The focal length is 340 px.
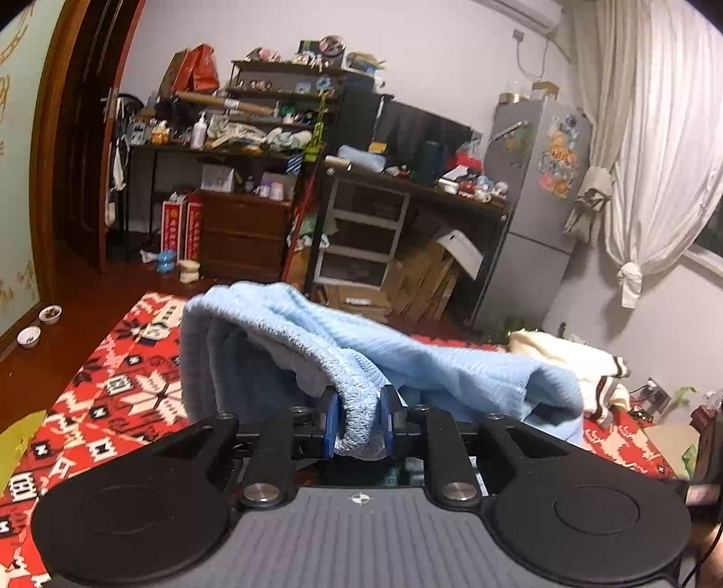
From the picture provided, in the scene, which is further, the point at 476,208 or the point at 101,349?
the point at 476,208

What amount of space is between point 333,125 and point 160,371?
141.4 centimetres

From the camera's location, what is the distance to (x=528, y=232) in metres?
1.599

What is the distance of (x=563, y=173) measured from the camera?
4.710ft

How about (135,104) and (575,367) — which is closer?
(575,367)

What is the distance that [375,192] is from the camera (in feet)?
5.897

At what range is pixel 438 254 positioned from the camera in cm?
172.1

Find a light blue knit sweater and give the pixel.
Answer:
[452, 371]

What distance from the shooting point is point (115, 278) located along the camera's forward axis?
57.22 inches

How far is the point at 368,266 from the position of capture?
6.505 ft

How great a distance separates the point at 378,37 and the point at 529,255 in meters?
1.533

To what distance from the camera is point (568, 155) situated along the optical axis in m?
1.391

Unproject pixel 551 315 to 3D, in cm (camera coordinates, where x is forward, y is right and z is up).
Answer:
(187.4, 117.4, 1.4)

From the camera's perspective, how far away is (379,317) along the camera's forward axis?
1.742 meters

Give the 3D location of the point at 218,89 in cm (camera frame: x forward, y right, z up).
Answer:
(145.0, -81.7, 129.0)

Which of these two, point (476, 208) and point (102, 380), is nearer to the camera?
point (102, 380)

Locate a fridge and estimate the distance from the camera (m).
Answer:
(538, 204), 1.524 m

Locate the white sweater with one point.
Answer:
(570, 362)

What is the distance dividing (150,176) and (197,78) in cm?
73.0

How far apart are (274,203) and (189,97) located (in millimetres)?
799
